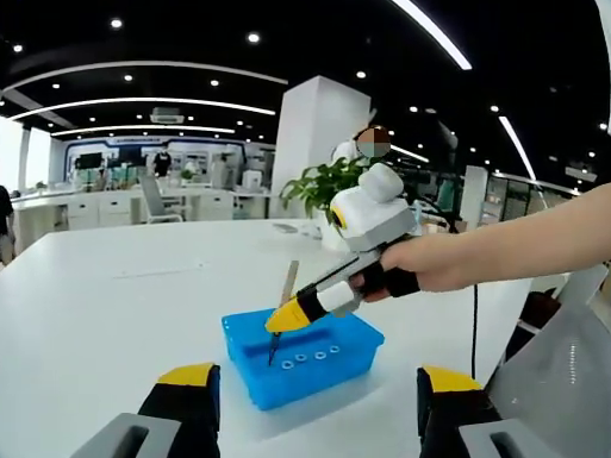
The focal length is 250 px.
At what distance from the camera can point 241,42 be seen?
2.306 meters

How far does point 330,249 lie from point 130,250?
0.644 m

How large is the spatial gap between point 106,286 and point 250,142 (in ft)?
16.304

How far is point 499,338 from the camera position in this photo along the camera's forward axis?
332mm

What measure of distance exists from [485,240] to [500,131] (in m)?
4.512

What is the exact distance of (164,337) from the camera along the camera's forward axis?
292mm

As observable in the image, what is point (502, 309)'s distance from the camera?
445 millimetres

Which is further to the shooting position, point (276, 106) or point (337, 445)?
point (276, 106)

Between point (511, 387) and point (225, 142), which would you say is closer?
point (511, 387)

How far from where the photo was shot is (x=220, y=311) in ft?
1.278

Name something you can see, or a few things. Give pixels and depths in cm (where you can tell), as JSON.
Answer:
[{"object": "tweezers", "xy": [287, 287]}, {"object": "washers", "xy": [301, 356], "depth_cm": 29.3}, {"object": "container", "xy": [301, 381], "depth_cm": 21.3}]

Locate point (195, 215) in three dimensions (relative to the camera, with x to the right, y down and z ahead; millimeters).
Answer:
(-1194, -156, 2554)

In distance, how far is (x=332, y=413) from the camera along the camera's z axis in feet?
0.678

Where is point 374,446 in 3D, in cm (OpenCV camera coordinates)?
(6.2, 20.2, 16.1)

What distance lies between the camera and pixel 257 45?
2.404 metres

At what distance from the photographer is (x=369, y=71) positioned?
270.0cm

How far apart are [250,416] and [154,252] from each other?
0.576 m

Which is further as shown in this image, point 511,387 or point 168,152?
point 168,152
